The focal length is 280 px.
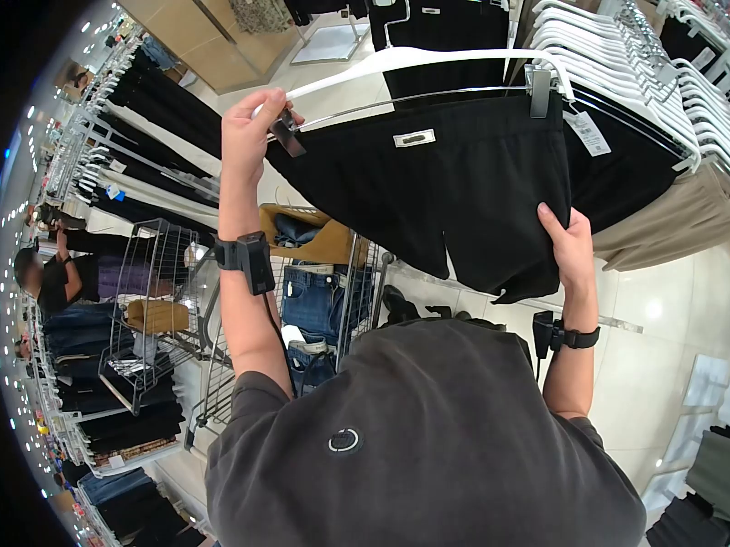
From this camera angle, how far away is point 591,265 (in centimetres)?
26.6

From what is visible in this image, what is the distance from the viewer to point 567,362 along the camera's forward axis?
30.3 cm

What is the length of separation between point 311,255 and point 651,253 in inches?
46.20

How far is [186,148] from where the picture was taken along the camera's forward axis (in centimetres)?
125.3

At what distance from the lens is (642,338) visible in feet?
3.68

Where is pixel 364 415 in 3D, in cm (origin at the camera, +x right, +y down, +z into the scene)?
(-0.5, 12.9, 23.4)

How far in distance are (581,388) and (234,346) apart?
0.48m

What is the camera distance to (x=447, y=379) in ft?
0.90

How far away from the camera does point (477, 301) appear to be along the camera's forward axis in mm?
1414

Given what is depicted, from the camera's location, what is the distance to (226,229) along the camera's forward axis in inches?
11.70

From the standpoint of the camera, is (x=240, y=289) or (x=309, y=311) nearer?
(x=240, y=289)

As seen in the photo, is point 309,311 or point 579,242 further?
point 309,311

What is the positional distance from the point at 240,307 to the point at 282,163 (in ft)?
0.59

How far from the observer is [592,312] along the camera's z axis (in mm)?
273

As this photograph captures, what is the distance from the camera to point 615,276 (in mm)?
1189

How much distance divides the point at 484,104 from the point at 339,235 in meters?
0.55

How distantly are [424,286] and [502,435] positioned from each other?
49.78 inches

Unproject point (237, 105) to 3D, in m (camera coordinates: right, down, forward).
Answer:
(-0.147, -0.180, 0.243)

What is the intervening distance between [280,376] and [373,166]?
0.936 ft

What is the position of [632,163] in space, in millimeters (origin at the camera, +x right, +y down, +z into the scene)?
(539, -246, 347)
